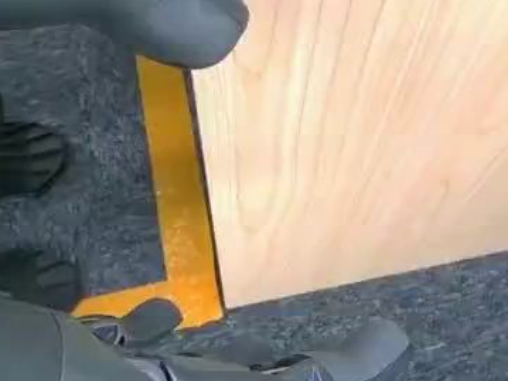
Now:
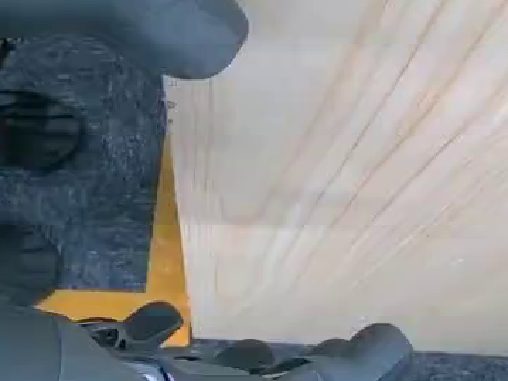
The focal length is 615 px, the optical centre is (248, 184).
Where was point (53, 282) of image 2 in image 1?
[75, 293]
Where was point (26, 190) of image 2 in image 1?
[26, 215]
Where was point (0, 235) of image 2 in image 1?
[13, 261]
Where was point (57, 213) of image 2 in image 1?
[62, 228]
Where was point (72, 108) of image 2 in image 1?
[51, 127]
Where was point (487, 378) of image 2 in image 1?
out of view
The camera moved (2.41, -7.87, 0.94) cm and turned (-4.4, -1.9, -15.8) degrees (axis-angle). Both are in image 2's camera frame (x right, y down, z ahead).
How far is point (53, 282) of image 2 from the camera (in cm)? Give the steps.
In image 1: (75, 293)
Lens distortion: small
Corrected for the turn = (75, 293) rotated by (4.4, 1.9, 15.8) degrees = (82, 197)
Disparity in y = 197 − 282 = -85 px
Pixels from centre = 197 − 184 = 13 px
Depth = (focal length × move down − pixels from centre × move ahead) / disparity = (615 × (-7.87) − 13 × 0.94) / (-85) = (-4840.05 − 12.22) / (-85) = -4852.27 / (-85) = 57.1 cm
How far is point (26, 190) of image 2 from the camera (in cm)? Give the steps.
In image 1: (26, 215)
Lens distortion: small
Corrected for the turn = (26, 215) rotated by (4.4, 1.9, 15.8) degrees = (54, 110)
Disparity in y = 110 − 190 = -80 px
Pixels from centre = 110 − 184 = -74 px
Depth = (focal length × move down − pixels from centre × move ahead) / disparity = (615 × (-7.87) − (-74) × 0.94) / (-80) = (-4840.05 − (-69.56)) / (-80) = -4770.49 / (-80) = 59.6 cm
